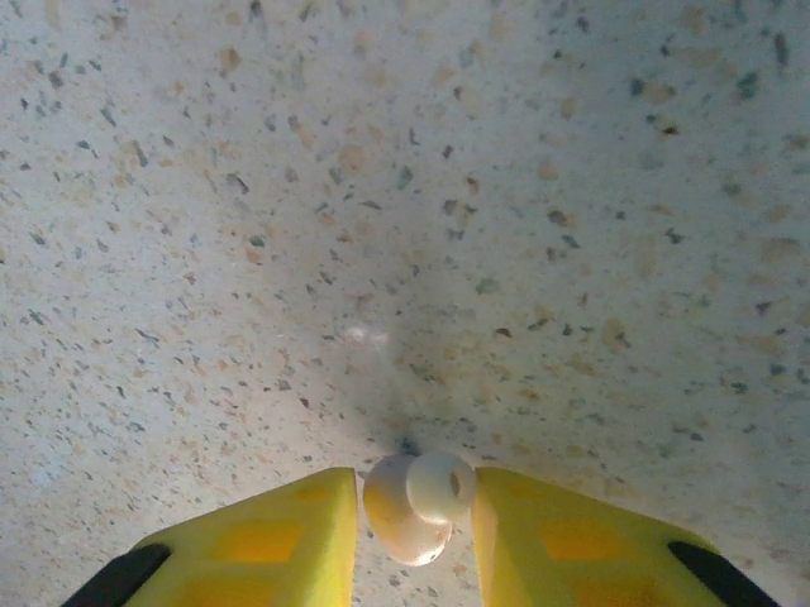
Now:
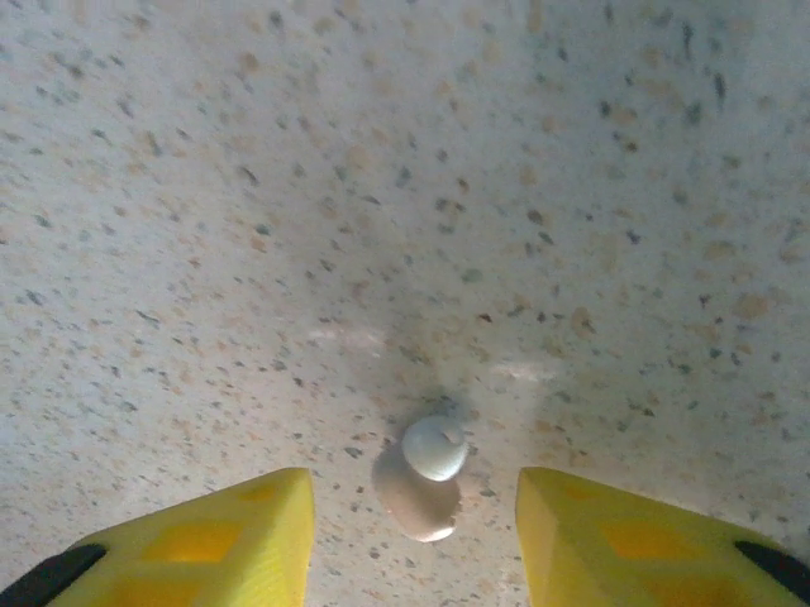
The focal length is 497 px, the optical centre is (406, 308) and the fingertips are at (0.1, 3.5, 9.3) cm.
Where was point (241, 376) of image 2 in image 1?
[245, 396]
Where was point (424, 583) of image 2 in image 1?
out of view
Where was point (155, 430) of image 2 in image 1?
[164, 451]
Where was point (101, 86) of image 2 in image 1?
[82, 94]
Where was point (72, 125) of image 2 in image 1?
[57, 138]
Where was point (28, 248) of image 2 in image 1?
[26, 267]
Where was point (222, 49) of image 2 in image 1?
[200, 45]
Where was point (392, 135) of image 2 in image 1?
[390, 131]
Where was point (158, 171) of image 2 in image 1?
[146, 182]
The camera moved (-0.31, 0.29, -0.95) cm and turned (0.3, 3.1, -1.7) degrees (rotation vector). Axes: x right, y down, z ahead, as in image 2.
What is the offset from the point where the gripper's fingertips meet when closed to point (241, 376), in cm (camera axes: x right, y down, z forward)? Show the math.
Match in image 1: (245, 396)
Lens distortion: small
With the camera's turn undone = (245, 396) rotated by (-0.3, -3.1, 1.7) degrees = (212, 395)
Parallax in x = 212 - 241 = -29 px
Pixels from centre = 212 - 406 = -194 px
Depth = (focal length · move right - pixels from centre · move ahead) / parallax = (497 · (-0.31) - (-194) · (-0.95)) / (-29) = (-154.07 - 184.3) / (-29) = -338.37 / (-29) = 11.7 cm
Right of the camera = (x - centre x) · depth / focal length = (241 - 406) · 11.7 / 497 = -3.9 cm
Down from the camera = (y - centre y) · depth / focal length = (376 - 308) · 11.7 / 497 = 1.6 cm
From the fingertips = (right, down, depth) - fingertips = (-3.9, 1.6, 11.7) - (0.1, 3.5, 9.3) = (-4.0, -1.9, 2.4) cm
Between the fingers? no
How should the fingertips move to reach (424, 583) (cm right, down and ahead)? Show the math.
Match in image 1: out of view, so can't triangulate
Depth ≈ 12.7 cm
Right of the camera = (x - centre x) · depth / focal length = (424 - 406) · 12.7 / 497 = 0.5 cm
Down from the camera = (y - centre y) · depth / focal length = (583 - 308) · 12.7 / 497 = 7.0 cm
From the fingertips = (right, down, depth) - fingertips = (0.5, 7.0, 12.7) - (0.1, 3.5, 9.3) = (0.4, 3.5, 3.4) cm
Between the fingers? no
